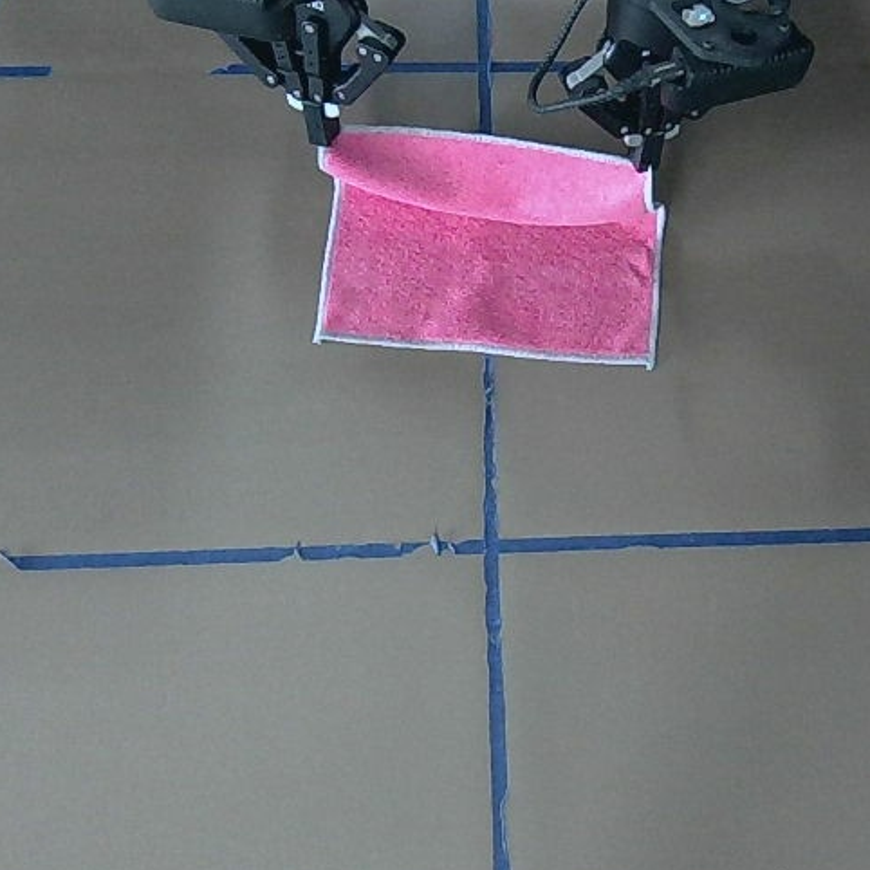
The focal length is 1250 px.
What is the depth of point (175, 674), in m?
0.789
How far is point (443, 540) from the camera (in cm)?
83.4
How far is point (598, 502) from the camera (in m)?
0.848
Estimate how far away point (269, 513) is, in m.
0.841
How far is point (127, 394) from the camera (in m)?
0.870
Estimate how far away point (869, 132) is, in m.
0.985
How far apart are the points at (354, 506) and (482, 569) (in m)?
0.099
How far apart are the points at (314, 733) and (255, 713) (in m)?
0.039
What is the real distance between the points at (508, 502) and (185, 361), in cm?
25.2
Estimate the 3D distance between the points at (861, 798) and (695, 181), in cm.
46.4
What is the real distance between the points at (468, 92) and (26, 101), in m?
0.341
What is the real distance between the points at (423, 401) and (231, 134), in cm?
27.1
